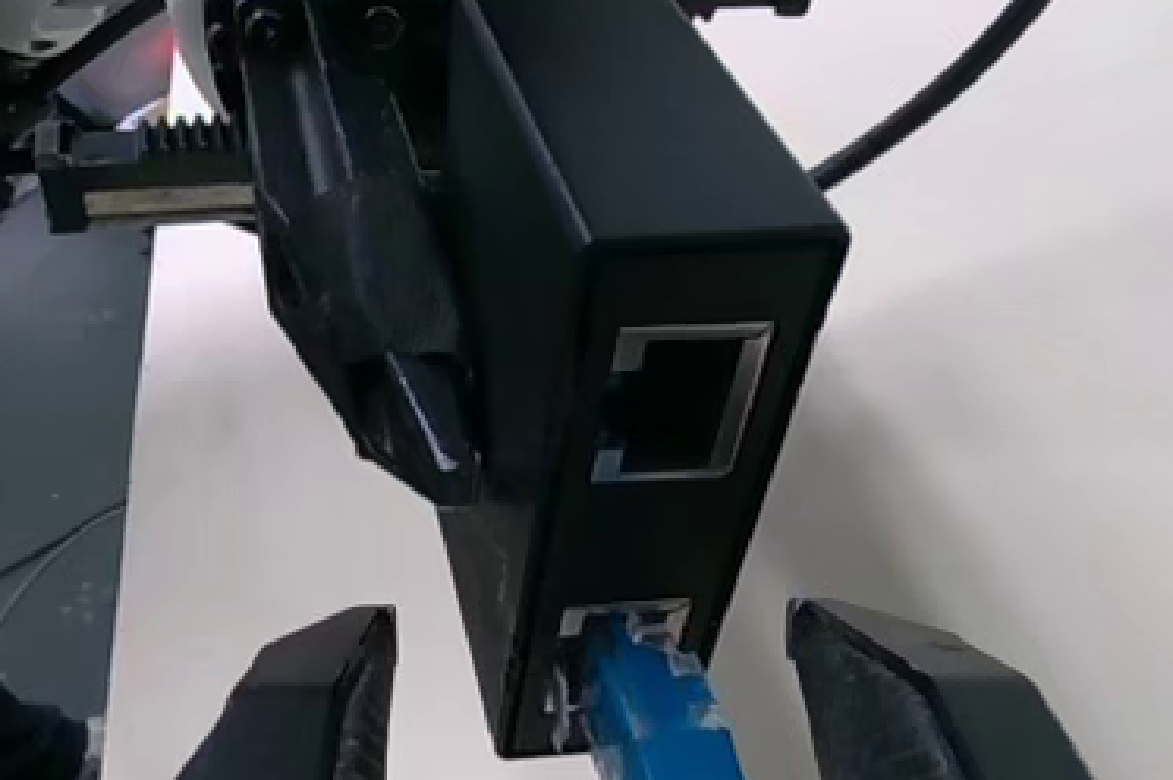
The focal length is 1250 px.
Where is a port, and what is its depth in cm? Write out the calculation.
Pixel: (683, 382)
Edge pixels: (603, 392), (750, 412)
Apparent size = √((750 - 603)² + (412 - 392)²) = 148 px
True size ≈ 1.3 cm
Depth = focal length · true size / apparent size = 1250 · 1.3 / 148 = 11.0 cm
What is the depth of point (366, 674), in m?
0.086
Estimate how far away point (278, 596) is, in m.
0.283
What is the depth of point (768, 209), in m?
0.096
